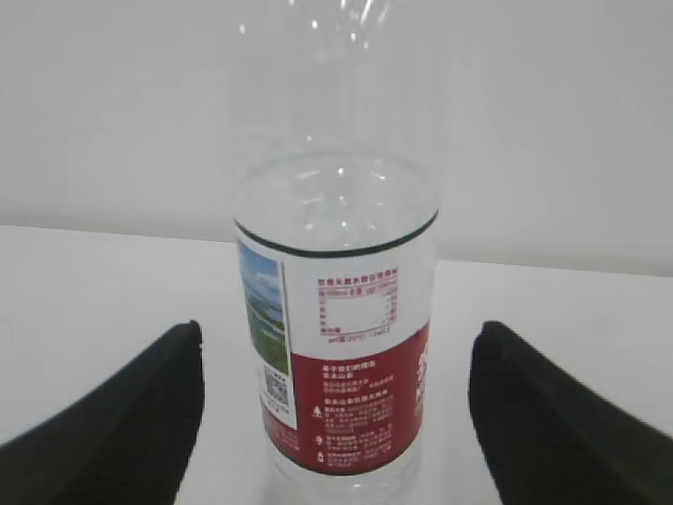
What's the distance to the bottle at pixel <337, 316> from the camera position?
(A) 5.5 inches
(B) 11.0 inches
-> (A)
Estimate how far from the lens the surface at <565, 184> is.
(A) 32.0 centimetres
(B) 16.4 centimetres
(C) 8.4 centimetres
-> (A)
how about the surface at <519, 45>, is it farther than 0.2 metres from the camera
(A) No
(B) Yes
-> (B)
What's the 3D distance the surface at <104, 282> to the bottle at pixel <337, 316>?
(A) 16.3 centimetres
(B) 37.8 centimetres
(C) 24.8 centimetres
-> (C)
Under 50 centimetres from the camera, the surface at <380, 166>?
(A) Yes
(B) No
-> (A)
